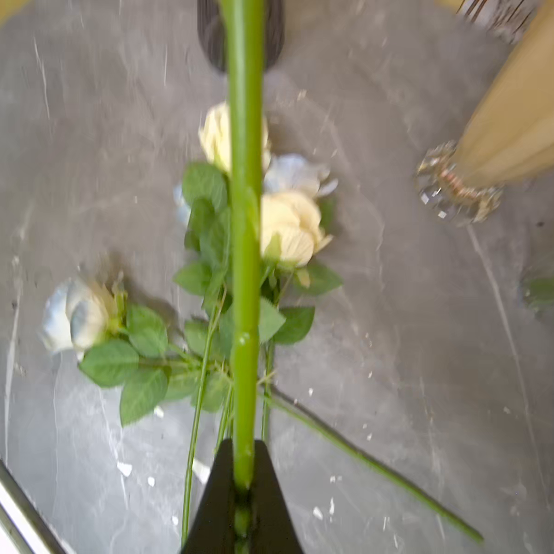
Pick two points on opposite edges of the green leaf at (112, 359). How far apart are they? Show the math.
Actual size ≈ 4.6 cm
Opposite edges: (92, 380), (128, 343)
Size in the image = √((128 - 92)² + (380 - 343)²) = 52 px
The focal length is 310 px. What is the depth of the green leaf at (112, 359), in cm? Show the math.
Distance = focal length × actual size / size in the image = 310 × 4.6 / 52 = 27.4 cm
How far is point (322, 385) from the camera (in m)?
0.303
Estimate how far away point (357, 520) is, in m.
0.277
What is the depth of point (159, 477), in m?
0.289
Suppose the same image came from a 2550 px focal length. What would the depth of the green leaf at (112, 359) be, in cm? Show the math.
Distance = focal length × actual size / size in the image = 2550 × 4.6 / 52 = 225.6 cm
